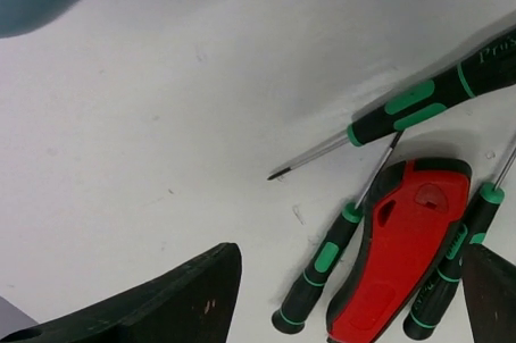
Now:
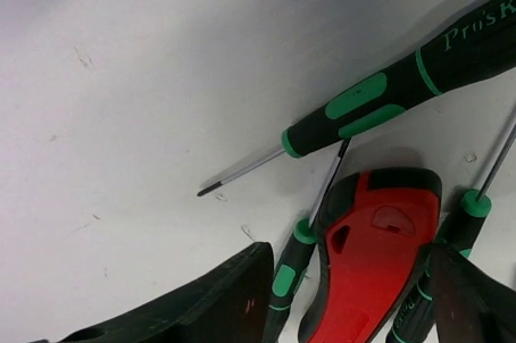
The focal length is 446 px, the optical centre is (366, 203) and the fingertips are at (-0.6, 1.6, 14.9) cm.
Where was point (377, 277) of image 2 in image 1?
[410, 252]
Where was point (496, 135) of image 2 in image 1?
[511, 136]
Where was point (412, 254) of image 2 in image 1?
[442, 230]
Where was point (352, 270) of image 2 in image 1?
[390, 244]
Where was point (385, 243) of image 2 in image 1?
[422, 218]
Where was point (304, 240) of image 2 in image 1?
[350, 218]
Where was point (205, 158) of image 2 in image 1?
[280, 144]
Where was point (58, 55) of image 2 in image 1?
[181, 50]
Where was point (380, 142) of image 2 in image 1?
[423, 137]
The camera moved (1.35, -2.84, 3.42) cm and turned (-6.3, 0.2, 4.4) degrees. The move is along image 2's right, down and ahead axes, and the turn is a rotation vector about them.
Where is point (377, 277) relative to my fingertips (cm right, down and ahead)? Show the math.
In image 1: (410, 252)
Lens distortion: small
Without the rotation = (410, 252) rotated by (6.3, -0.2, -4.4) degrees = (410, 199)
Disparity in y = 199 - 277 = -78 px
Pixels from centre = 199 - 203 = -4 px
Depth = (focal length * move down - pixels from centre * move ahead) / disparity = (446 * (-2.84) - (-4) * 3.42) / (-78) = (-1266.64 - (-13.68)) / (-78) = -1252.96 / (-78) = 16.1 cm
Right of the camera = (x - centre x) * depth / focal length = (377 - 366) * 16.1 / 446 = 0.4 cm
Down from the camera = (y - centre y) * depth / focal length = (277 - 203) * 16.1 / 446 = 2.7 cm
Offset = (right, down, depth) - fingertips = (0.4, 2.7, 16.1) - (-0.6, 1.6, 14.9) = (1.0, 1.1, 1.2) cm
Between the fingers? maybe
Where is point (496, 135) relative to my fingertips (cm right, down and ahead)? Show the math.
In image 1: (511, 136)
Lens distortion: small
Without the rotation = (511, 136) rotated by (6.3, -0.2, -4.4) degrees = (505, 74)
Disparity in y = 74 - 135 = -61 px
Pixels from centre = 74 - 203 = -129 px
Depth = (focal length * move down - pixels from centre * move ahead) / disparity = (446 * (-2.84) - (-129) * 3.42) / (-61) = (-1266.64 - (-441.18)) / (-61) = -825.46 / (-61) = 13.5 cm
Right of the camera = (x - centre x) * depth / focal length = (496 - 366) * 13.5 / 446 = 3.9 cm
Down from the camera = (y - centre y) * depth / focal length = (135 - 203) * 13.5 / 446 = -2.1 cm
Offset = (right, down, depth) - fingertips = (3.9, -2.1, 13.5) - (-0.6, 1.6, 14.9) = (4.5, -3.7, -1.4) cm
Between the fingers? no
